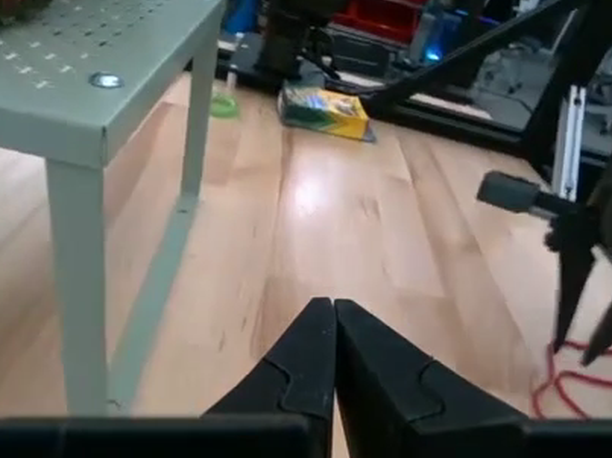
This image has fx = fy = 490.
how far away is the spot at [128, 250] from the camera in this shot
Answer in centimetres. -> Estimated at 31.4 cm.
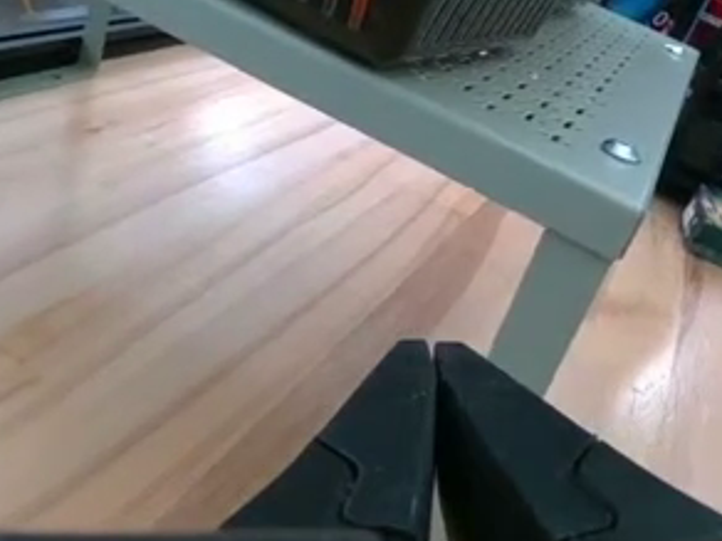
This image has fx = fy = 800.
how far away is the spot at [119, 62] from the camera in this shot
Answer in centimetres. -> Estimated at 52.1 cm.
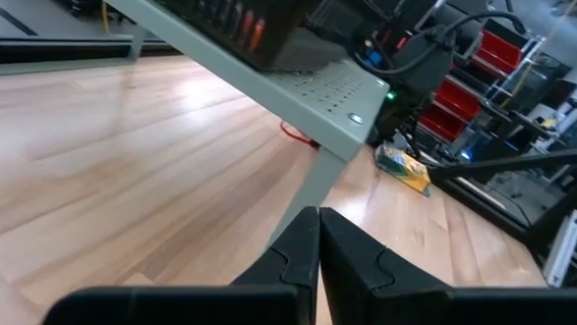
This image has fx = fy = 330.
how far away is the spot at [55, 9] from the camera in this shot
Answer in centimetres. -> Estimated at 231.7 cm.
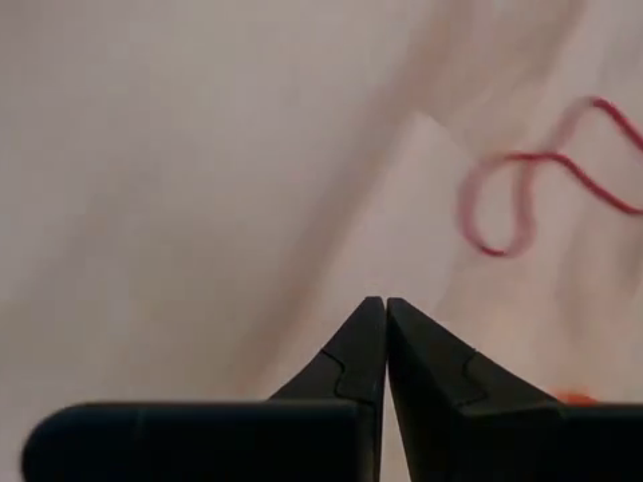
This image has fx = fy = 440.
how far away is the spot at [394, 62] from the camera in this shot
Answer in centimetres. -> Estimated at 16.1 cm.
